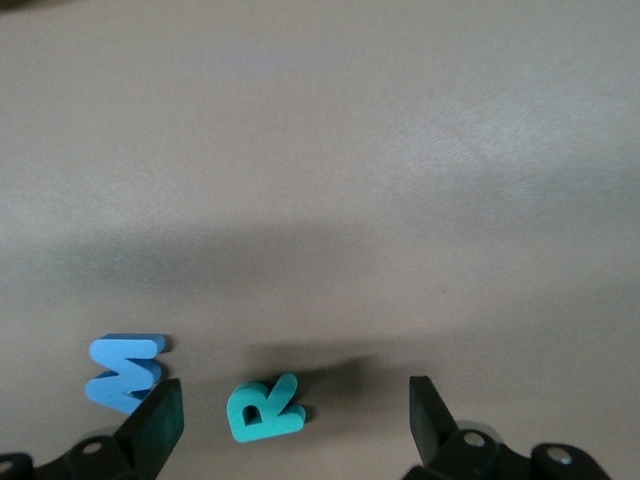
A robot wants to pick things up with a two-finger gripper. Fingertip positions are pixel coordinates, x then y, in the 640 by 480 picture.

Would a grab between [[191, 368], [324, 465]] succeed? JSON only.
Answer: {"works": true}

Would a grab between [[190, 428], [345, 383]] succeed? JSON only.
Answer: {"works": true}

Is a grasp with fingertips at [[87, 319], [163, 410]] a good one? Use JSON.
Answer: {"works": true}

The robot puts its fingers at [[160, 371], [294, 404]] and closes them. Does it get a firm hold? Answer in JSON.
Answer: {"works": false, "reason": "finger_hits_object"}

